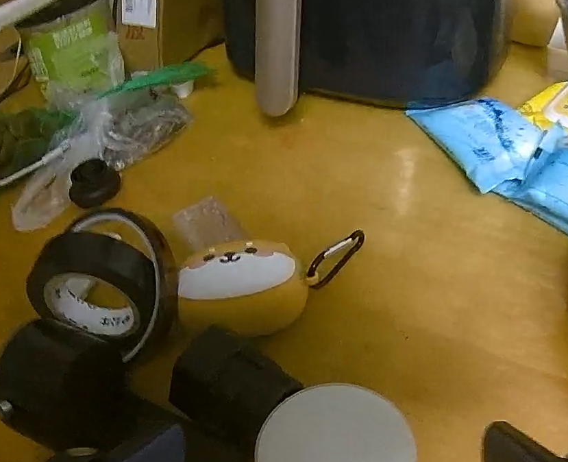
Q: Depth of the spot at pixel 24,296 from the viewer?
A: Somewhere near 30.9cm.
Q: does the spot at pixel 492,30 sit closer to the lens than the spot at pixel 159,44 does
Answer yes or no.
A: Yes.
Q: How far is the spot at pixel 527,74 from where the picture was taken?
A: Roughly 47.8cm.
